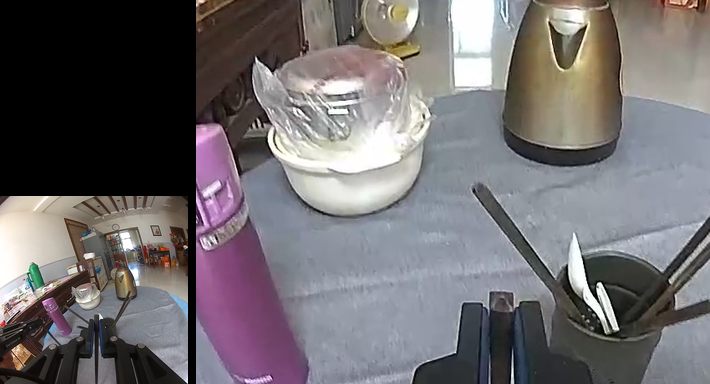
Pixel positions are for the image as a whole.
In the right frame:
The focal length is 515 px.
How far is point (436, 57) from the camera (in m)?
2.671
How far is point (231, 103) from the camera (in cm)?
69.1
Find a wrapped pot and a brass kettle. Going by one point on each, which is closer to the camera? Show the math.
Wrapped pot: at (349, 146), depth ~ 48.8 cm
Brass kettle: at (564, 76), depth ~ 57.9 cm
Compare the depths: 48.8 < 57.9
Closer to the camera: wrapped pot
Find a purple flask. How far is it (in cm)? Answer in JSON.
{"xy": [216, 264], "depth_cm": 26.6}
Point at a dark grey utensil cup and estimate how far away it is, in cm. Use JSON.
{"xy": [606, 347], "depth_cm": 29.7}
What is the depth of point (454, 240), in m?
0.517
